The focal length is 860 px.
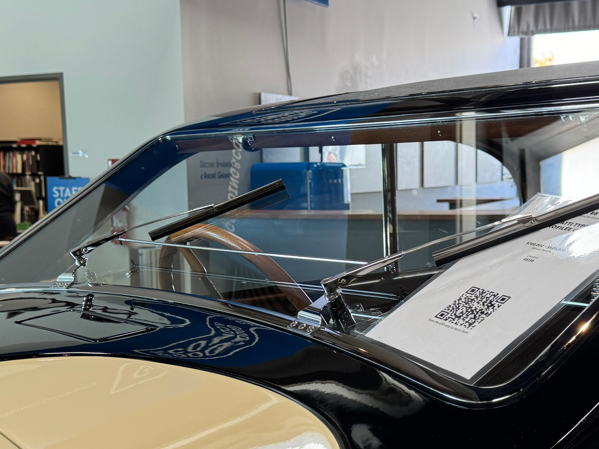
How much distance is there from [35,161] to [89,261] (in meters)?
6.96

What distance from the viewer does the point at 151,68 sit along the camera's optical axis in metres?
5.71

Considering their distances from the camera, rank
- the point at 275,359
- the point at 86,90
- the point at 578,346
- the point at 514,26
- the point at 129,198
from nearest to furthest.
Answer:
the point at 578,346
the point at 275,359
the point at 129,198
the point at 86,90
the point at 514,26

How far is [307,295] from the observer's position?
113cm

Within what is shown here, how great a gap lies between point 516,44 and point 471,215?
1246 cm

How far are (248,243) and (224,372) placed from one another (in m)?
0.57

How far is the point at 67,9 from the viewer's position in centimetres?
607

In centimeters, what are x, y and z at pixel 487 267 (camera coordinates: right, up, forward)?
(19, -4, 86)

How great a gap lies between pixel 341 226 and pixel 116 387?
2.58 ft

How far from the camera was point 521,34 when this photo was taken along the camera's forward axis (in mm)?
12404

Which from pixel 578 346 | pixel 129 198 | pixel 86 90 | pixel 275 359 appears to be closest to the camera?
pixel 578 346

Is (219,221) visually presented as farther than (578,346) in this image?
Yes

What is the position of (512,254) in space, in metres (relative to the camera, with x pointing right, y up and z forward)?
(0.22, -0.03, 0.86)

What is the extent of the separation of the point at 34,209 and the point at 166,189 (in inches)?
265

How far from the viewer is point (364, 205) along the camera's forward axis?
1.44 m

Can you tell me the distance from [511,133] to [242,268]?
44 cm

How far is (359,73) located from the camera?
26.3 feet

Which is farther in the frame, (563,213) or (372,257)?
(372,257)

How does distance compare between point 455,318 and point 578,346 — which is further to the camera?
point 455,318

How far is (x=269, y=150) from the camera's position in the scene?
132cm

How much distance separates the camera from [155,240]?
133cm

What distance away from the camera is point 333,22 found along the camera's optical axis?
24.4 feet

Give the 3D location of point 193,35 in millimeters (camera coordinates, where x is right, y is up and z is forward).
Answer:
(-688, 1221, 5689)
